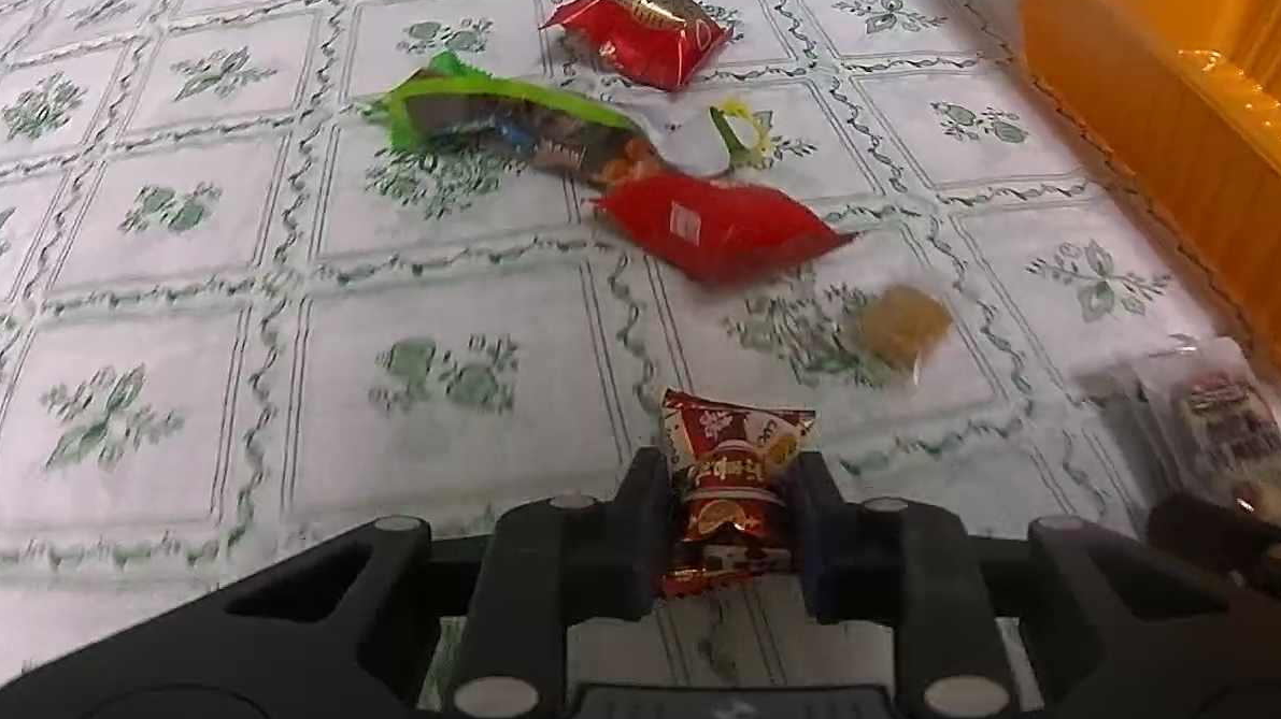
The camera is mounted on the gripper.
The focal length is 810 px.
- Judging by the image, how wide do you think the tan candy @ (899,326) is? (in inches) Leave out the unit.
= 0.9
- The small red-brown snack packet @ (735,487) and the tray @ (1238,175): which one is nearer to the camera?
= small red-brown snack packet
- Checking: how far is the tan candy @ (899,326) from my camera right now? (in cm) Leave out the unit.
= 21.3
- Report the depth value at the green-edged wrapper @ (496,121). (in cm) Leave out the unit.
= 24.1
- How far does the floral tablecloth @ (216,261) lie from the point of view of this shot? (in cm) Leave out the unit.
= 21.3
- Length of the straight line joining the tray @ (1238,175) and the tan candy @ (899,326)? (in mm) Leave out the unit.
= 128
